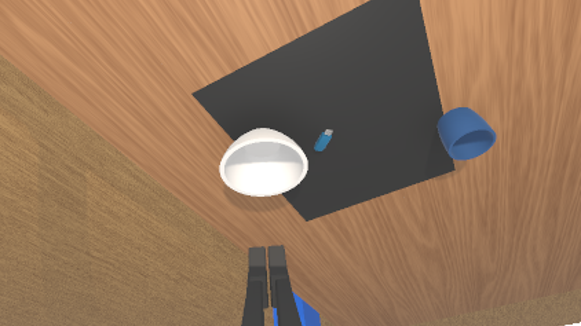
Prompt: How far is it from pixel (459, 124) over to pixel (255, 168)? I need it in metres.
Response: 0.229 m

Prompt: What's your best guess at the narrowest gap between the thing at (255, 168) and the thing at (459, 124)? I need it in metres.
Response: 0.154 m

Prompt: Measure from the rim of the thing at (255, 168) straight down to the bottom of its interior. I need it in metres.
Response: 0.038 m

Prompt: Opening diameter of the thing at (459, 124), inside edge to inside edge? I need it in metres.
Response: 0.044 m

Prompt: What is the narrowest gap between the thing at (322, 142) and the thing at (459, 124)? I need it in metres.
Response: 0.121 m

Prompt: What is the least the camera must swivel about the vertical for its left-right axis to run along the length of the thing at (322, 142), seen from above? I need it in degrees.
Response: 69 degrees

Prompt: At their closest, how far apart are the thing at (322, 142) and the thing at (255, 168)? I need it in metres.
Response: 0.028 m

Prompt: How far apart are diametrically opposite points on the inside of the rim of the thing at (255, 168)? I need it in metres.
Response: 0.086 m

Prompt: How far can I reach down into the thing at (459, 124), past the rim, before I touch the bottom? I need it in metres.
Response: 0.037 m

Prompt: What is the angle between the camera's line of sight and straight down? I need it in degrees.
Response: 49 degrees

